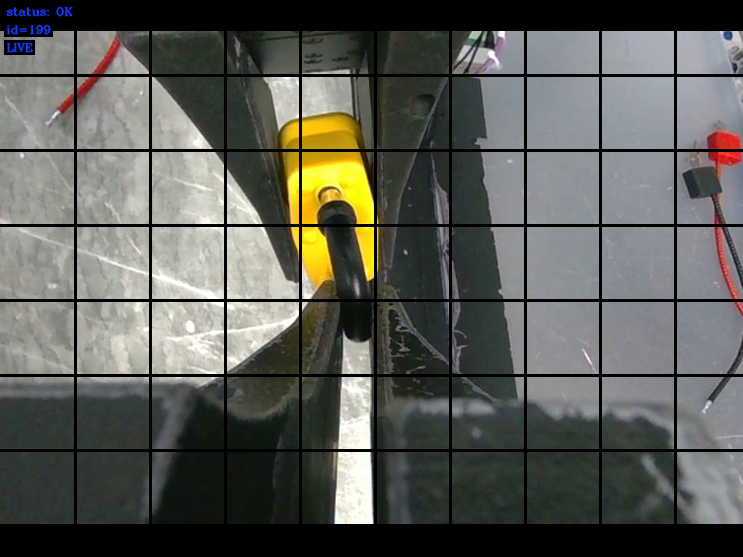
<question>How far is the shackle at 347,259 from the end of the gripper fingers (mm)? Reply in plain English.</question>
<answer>14 mm away.</answer>
